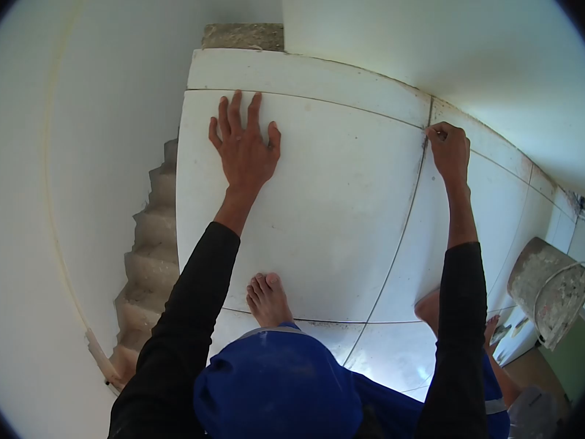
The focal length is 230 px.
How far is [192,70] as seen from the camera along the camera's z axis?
1.122 feet

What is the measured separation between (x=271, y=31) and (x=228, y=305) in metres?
0.640

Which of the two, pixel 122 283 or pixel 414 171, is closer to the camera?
pixel 414 171

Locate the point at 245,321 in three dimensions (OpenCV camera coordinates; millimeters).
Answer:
(-118, 260, 526)

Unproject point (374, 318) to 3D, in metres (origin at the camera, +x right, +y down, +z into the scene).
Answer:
(0.224, 0.269, 0.542)

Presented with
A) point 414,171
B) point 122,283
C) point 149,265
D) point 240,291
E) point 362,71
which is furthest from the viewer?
point 149,265

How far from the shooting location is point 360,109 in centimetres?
37.2

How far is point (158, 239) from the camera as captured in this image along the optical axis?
4.626 ft

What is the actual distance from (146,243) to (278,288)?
4.351 ft

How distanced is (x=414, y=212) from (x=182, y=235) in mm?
513

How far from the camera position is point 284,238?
0.459m

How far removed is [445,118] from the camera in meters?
0.368

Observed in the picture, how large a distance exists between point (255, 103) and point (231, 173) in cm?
13.2

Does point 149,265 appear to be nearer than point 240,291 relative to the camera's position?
No

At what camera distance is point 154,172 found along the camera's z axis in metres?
1.458

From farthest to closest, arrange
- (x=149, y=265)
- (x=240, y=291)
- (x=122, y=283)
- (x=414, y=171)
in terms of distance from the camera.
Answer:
(x=149, y=265), (x=122, y=283), (x=240, y=291), (x=414, y=171)

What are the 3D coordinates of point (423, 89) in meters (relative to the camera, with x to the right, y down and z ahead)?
(0.271, -0.266, 0.347)

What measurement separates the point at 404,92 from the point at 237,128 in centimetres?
33.3

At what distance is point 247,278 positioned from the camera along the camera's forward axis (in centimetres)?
49.2

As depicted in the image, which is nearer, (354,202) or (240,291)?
(354,202)

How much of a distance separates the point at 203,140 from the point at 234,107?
0.091 m

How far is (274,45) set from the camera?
1.172ft

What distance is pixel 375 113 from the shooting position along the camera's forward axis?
37.3 centimetres
